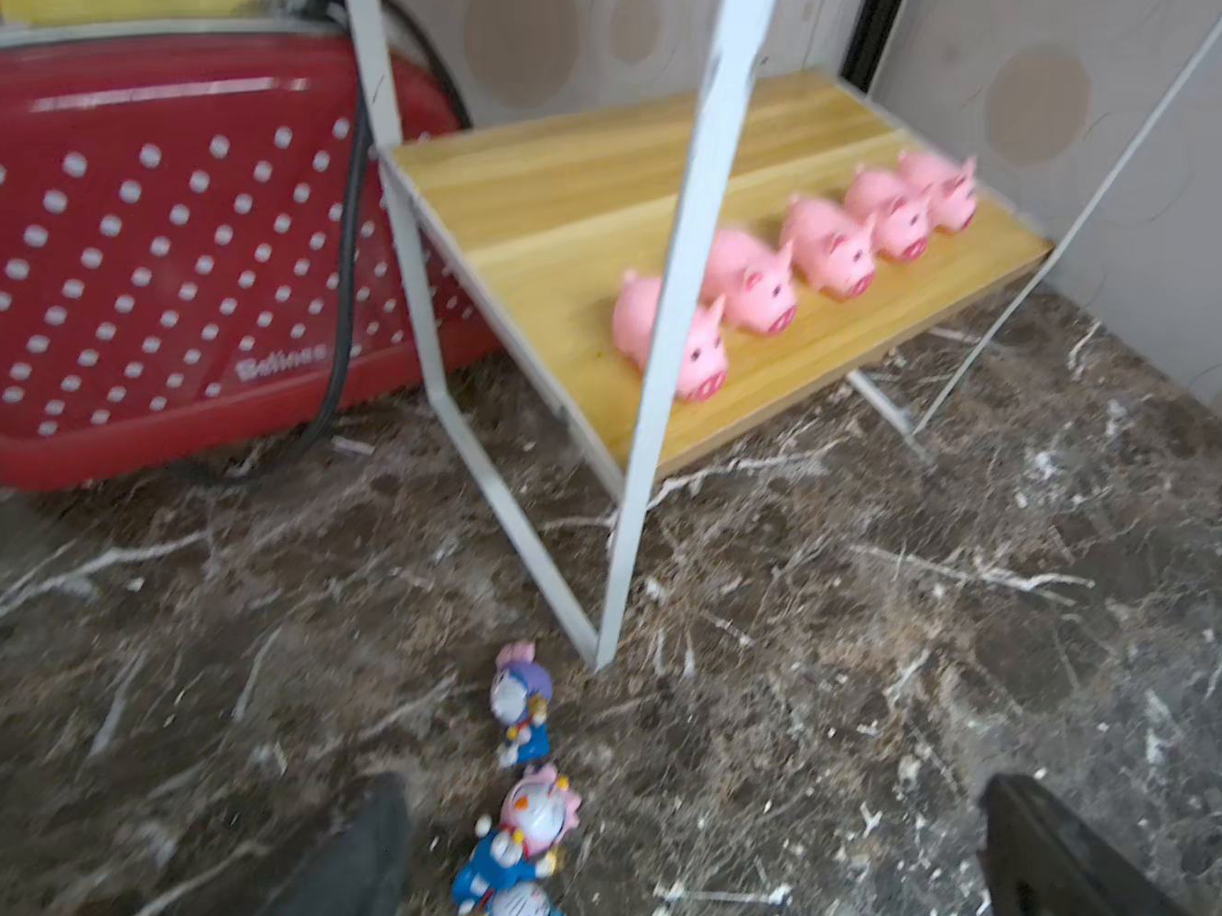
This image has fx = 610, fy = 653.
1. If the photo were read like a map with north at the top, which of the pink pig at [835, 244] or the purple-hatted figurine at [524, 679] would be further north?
the pink pig
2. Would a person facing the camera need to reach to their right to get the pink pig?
no
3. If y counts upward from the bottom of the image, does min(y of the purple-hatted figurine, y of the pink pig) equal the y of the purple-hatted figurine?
yes
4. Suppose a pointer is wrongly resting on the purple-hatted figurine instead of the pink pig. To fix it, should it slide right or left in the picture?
right
